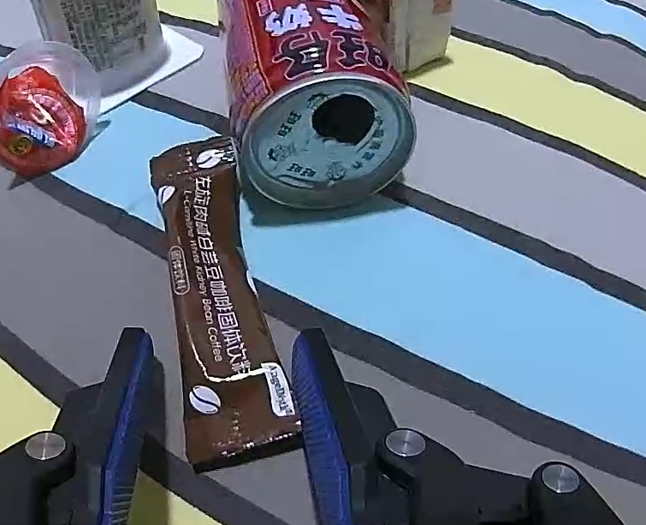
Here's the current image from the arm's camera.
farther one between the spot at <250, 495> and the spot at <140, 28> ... The spot at <140, 28>.
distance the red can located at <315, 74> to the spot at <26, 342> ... 104 mm.
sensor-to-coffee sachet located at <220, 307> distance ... 129 mm.
